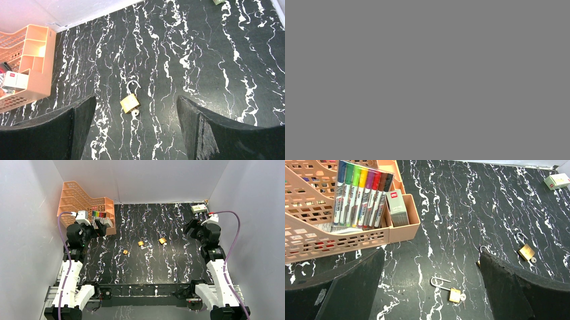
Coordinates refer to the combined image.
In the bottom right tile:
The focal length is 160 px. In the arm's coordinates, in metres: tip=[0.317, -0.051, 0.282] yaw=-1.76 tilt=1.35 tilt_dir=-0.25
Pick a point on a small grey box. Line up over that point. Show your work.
Small grey box: at (397, 209)
Where the gripper would land: (400, 288)
Offset right in the image ≈ -0.031 m
Offset up in the image ≈ 0.130 m
Image right, in the arm's axes = (cos(yaw), sin(yaw)) = (cos(-1.76), sin(-1.76)) = (-0.188, -0.982)
Image up, in the arm's axes = (-sin(yaw), cos(yaw)) = (0.982, -0.188)
Move = offset right · image right + offset up · image up = -0.031 · (-0.188, -0.982) + 0.130 · (0.982, -0.188) = (0.133, 0.006) m
Goal = tip + move = (0.317, -0.051) + (0.133, 0.006) = (0.450, -0.045) m
Length of the move = √(0.133² + 0.006²) = 0.133 m
Lined up before the move (within 0.02 m)? 0.133 ≥ 0.02, so no
